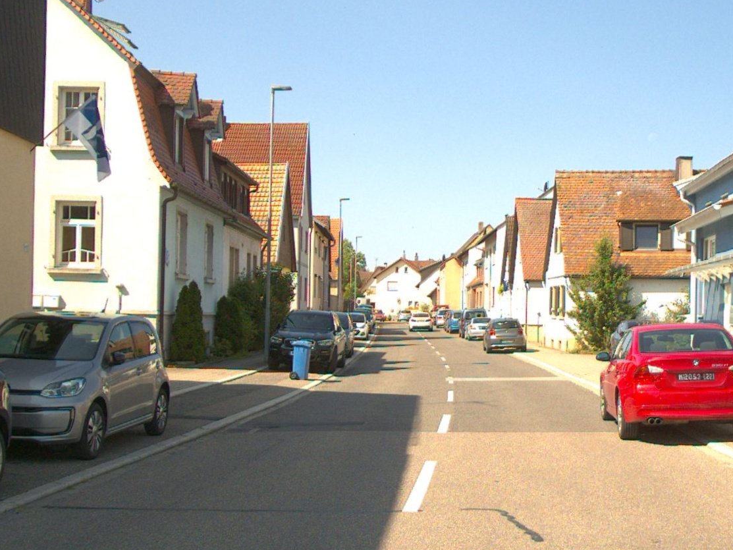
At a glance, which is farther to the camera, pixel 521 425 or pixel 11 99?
pixel 11 99

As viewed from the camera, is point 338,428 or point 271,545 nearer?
point 271,545

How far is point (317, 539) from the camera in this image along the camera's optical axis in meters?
7.45

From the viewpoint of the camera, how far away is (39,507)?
8832mm

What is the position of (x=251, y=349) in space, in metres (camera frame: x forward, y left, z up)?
(41.29, 4.39, -2.72)

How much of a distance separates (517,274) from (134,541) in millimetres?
56805

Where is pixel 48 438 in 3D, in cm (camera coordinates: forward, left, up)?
(1091, 317, -156)

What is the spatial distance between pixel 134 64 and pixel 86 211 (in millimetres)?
6193

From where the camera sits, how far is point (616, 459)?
11.8 meters

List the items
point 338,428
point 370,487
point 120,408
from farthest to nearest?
1. point 338,428
2. point 120,408
3. point 370,487

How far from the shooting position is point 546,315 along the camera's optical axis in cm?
5103

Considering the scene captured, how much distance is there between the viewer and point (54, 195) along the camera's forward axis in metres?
28.5

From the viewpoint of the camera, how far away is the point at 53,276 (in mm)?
28439

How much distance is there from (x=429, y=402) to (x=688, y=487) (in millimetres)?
11126

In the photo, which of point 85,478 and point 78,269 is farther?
point 78,269

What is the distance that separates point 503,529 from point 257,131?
193ft

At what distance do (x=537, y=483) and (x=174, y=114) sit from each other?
73.3 feet

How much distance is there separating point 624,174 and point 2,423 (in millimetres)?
41291

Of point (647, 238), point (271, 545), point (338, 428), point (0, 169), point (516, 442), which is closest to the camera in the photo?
point (271, 545)

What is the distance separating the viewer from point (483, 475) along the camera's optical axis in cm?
1056

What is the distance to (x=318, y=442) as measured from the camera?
1363 cm

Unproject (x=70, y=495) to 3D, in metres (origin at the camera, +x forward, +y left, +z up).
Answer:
(9.43, 2.55, -1.82)

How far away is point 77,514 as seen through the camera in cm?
847
